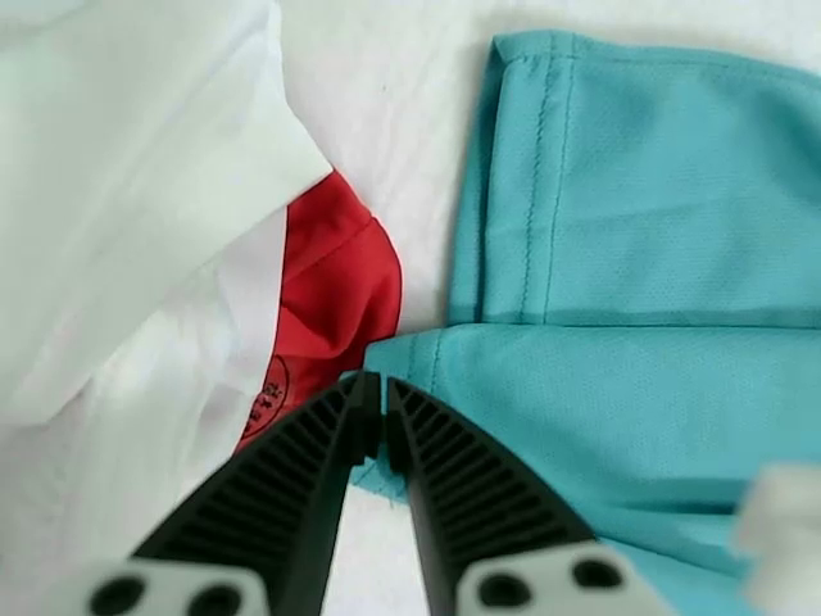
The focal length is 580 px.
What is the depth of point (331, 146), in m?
0.166
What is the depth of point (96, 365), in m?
0.129
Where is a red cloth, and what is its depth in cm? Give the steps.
Location: (340, 270)
Opposite edges: (280, 308), (395, 331)
Size in pixels = √((395 − 280)² + (331 − 308)²) = 117 px
True size ≈ 3.3 cm
Distance from the camera = focal length × true size / size in pixels = 580 × 3.3 / 117 = 16.4 cm
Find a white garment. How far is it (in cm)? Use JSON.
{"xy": [152, 137], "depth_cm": 12.5}
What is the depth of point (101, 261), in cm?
12.5
